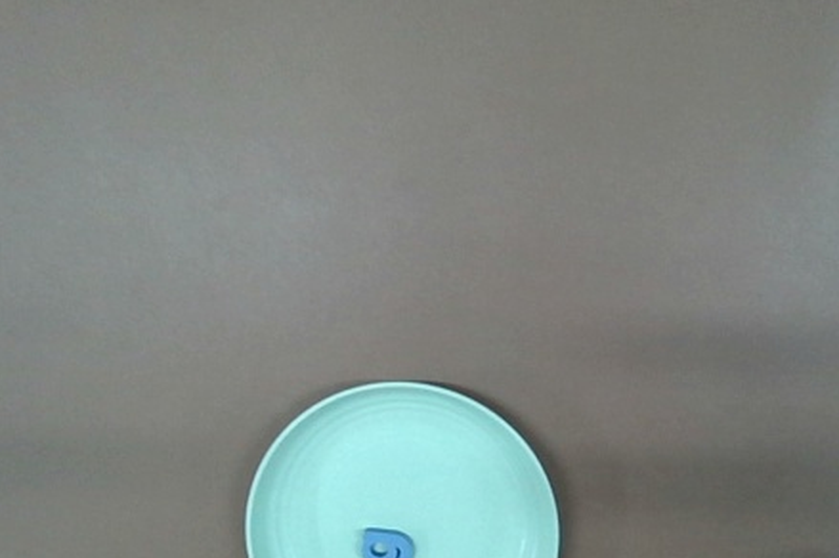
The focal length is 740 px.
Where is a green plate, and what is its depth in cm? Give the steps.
Position in the image: (411, 459)
Endpoints: (247, 531), (559, 531)
Apparent size = 559 - 247 = 312 px
Real size ~ 19.9 cm
Depth = focal length * real size / apparent size = 740 * 19.9 / 312 = 47.2 cm
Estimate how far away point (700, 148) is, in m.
0.46
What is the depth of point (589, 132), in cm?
45.7
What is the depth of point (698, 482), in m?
0.49
